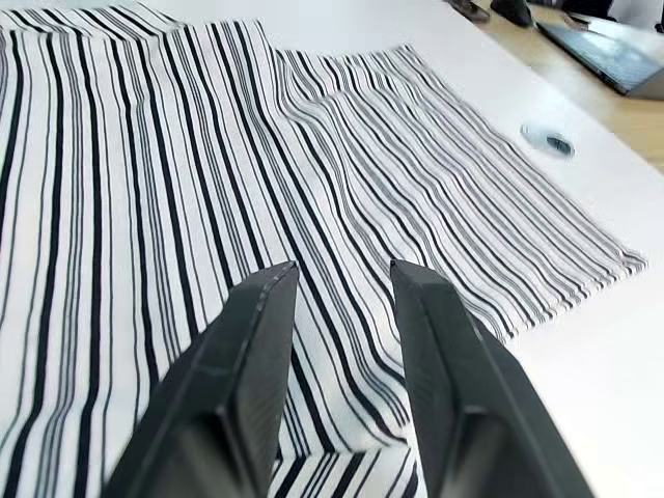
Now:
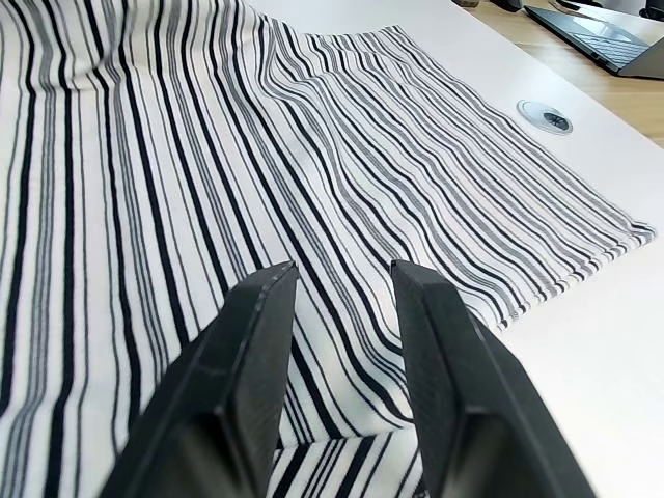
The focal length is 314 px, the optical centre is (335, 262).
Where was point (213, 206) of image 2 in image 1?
[228, 226]
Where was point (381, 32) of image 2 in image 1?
[392, 51]
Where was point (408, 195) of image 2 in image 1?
[409, 219]
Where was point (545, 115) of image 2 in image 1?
[548, 139]
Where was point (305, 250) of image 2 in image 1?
[310, 269]
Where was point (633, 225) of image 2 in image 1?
[625, 255]
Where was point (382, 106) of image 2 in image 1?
[390, 128]
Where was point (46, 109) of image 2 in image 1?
[73, 125]
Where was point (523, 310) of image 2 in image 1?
[511, 337]
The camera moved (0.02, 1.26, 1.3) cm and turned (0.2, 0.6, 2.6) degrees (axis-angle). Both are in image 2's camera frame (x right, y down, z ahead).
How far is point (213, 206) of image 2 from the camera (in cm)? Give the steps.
In image 1: (228, 226)
Lens distortion: small
With the camera's turn undone = (228, 226) rotated by (-0.2, -0.6, -2.6) degrees = (223, 232)
Shift in y = 232 - 206 = 26 px
Pixels from centre = 232 - 262 = -30 px
Depth = (focal length · move down - pixels from centre · move ahead) / shift = (314 · 1.26 - (-30) · 1.3) / 26 = (395.64 - (-39)) / 26 = 434.64 / 26 = 16.7 cm
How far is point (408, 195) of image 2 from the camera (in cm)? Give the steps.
In image 1: (409, 219)
Lens distortion: small
With the camera's turn undone = (409, 219) rotated by (-0.2, -0.6, -2.6) degrees = (404, 217)
Shift in y = 217 - 195 = 22 px
Pixels from centre = 217 - 262 = -45 px
Depth = (focal length · move down - pixels from centre · move ahead) / shift = (314 · 1.26 - (-45) · 1.3) / 22 = (395.64 - (-58.5)) / 22 = 454.14 / 22 = 20.6 cm
